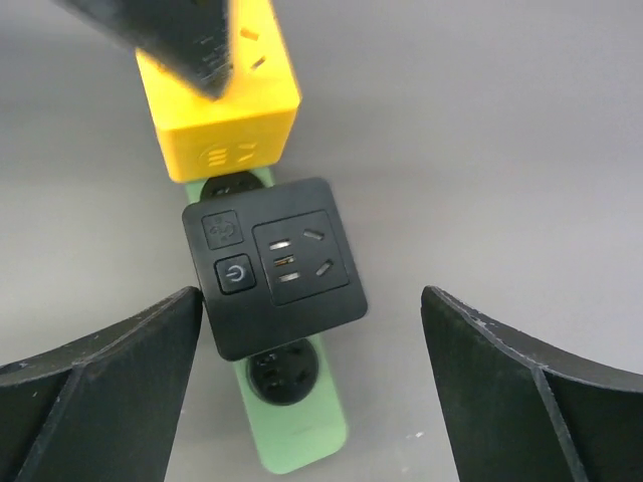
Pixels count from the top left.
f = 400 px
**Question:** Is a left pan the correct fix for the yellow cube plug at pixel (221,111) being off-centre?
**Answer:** yes

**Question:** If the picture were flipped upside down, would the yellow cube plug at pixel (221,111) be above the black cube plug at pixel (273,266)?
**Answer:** no

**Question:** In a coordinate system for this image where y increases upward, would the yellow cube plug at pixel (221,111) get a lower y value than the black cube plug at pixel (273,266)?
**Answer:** no

